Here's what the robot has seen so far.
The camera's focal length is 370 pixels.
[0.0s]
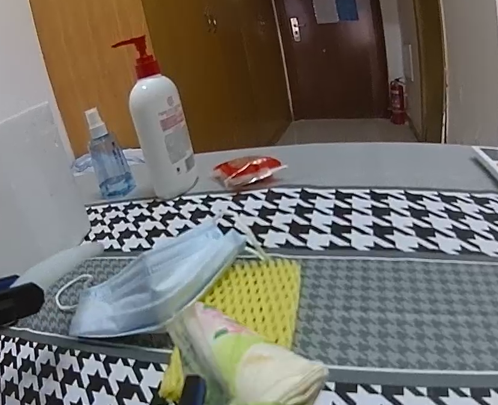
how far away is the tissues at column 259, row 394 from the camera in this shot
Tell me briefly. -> Looks like 3.5in.
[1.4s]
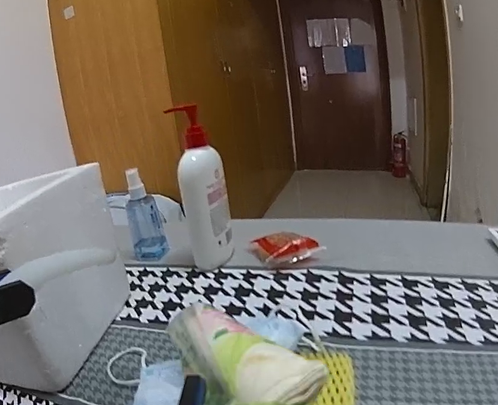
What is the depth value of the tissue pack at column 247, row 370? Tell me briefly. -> Maybe 3.7in.
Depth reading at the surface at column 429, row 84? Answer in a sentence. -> The depth is 93.2in.
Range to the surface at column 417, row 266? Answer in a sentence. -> It's roughly 15.6in from the lens.
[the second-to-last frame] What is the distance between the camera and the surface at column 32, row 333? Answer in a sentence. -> I'd say 9.7in.
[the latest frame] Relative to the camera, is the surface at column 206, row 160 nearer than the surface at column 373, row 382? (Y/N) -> N
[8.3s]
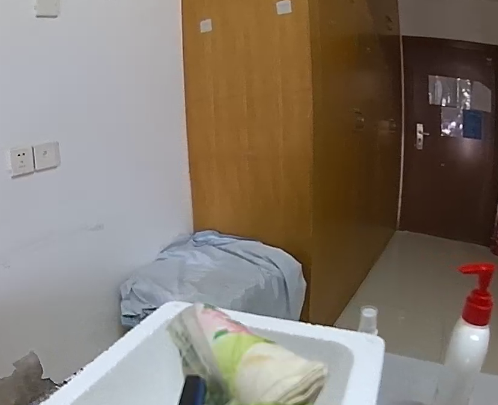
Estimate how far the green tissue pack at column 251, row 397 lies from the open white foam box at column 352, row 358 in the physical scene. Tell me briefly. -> Close to 6.0in.
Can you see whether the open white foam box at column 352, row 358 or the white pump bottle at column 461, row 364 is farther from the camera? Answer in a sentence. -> The white pump bottle is further.
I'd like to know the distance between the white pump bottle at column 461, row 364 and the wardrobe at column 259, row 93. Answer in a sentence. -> I get 51.7in.
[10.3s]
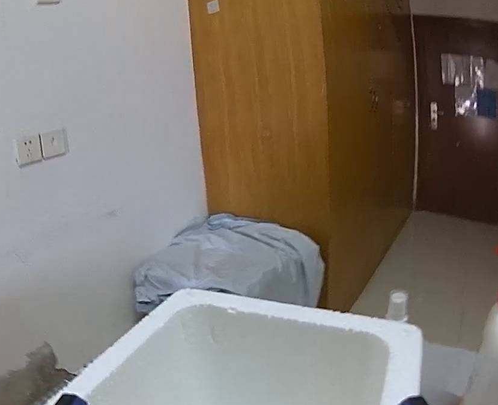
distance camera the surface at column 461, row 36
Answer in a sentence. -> I'd estimate 113.9in.
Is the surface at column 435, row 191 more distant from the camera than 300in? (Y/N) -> N
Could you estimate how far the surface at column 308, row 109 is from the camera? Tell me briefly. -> About 52.8in from the camera.
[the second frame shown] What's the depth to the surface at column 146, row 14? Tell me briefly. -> 53.9in.
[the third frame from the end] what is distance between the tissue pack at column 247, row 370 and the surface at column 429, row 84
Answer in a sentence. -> I get 109.6in.
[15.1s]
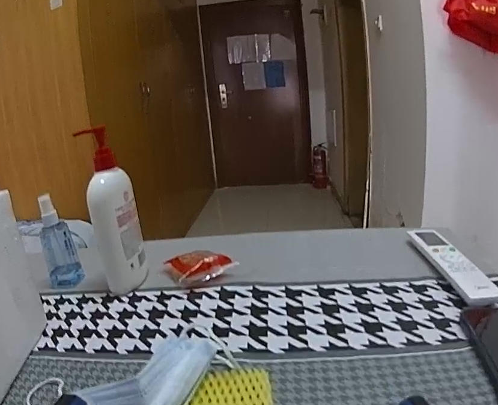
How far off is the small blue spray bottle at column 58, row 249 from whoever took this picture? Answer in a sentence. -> It's about 17.4in away.
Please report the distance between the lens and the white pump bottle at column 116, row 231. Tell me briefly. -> About 15.6in from the camera.
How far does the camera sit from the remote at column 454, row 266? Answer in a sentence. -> The depth is 15.0in.
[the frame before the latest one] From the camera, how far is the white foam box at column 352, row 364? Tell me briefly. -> Estimated at 8.3in.
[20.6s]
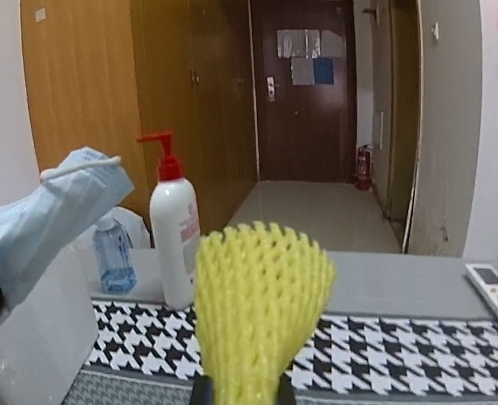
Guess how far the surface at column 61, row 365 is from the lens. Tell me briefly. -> Depth: 10.9in.
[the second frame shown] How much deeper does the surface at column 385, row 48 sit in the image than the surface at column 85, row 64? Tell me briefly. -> About 72.0in further away.
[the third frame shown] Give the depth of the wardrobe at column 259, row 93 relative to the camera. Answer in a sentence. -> It's roughly 56.4in from the lens.
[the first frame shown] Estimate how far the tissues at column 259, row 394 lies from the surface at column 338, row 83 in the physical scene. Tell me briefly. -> Approximately 153.0in.
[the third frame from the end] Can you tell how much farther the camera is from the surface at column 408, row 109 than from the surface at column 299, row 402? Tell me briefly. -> by 106.7in
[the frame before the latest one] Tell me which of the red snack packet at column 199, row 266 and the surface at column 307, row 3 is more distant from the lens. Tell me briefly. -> Farther: the surface at column 307, row 3
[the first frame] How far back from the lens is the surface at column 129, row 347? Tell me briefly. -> Roughly 8.5in from the viewpoint.
